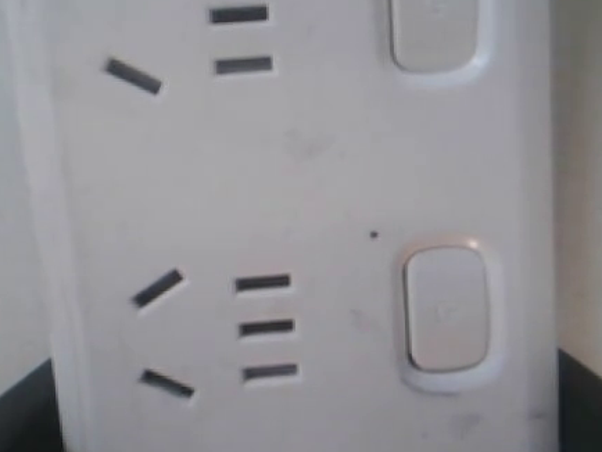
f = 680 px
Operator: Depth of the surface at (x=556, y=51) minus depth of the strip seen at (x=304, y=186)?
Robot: 3.2 centimeters.
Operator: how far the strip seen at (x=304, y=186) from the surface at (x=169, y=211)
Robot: 1.7 centimeters.
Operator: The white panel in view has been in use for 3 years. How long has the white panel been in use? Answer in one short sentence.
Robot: It has been in use for 3 years.
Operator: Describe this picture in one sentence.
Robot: A close-up, slightly blurry view shows a white electrical panel with dark socket slots on the left and rounded rocker switches on the right, with dark shapes at the lower corners.
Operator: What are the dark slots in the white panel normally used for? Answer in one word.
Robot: Plugging
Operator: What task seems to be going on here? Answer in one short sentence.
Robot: The gripper seems to be lined up with a switch or socket, perhaps to press or plug something in.
